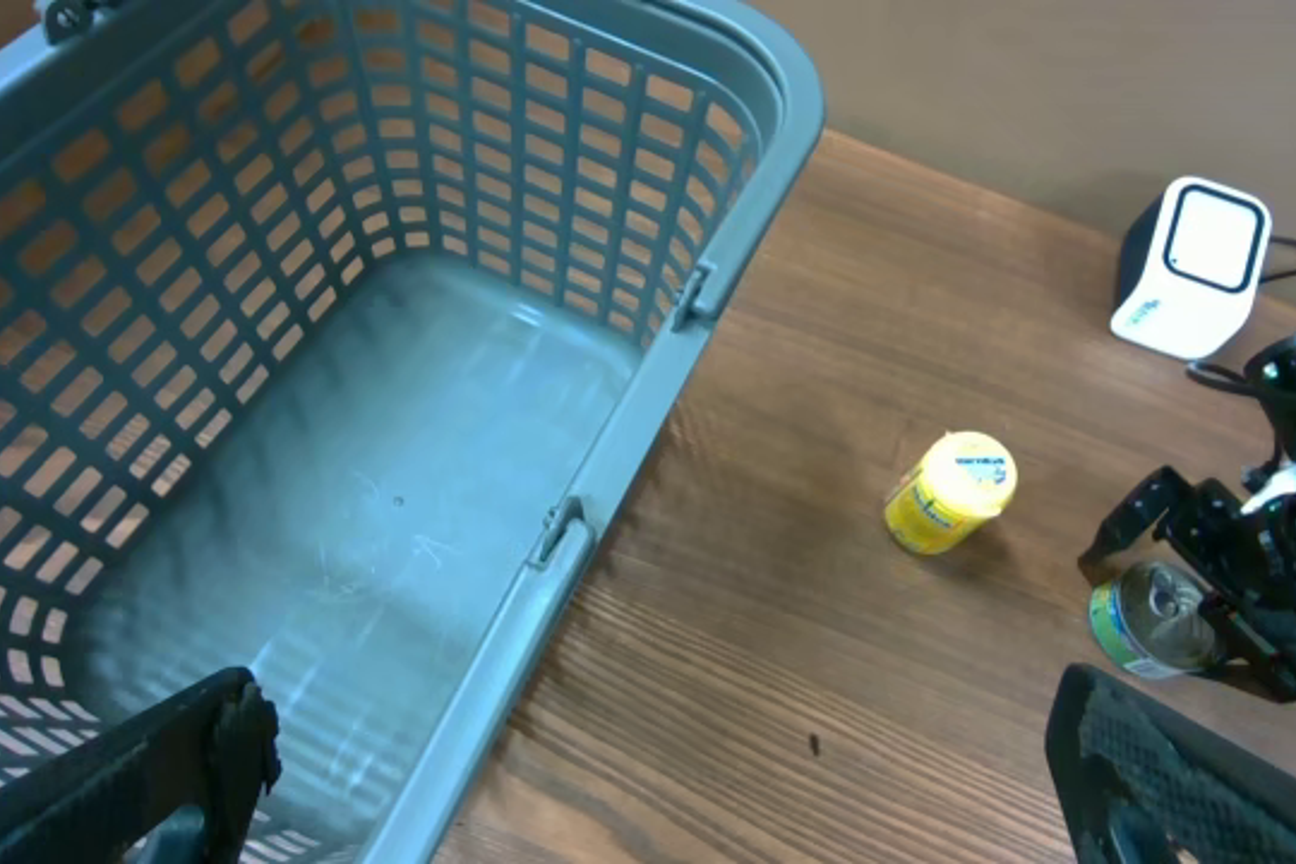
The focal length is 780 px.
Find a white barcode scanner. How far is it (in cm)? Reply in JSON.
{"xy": [1196, 241], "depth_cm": 62.6}
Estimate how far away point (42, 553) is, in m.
0.393
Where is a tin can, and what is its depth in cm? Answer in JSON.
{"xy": [951, 495], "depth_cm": 47.7}
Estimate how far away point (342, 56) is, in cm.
43.4
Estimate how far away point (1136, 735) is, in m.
0.078
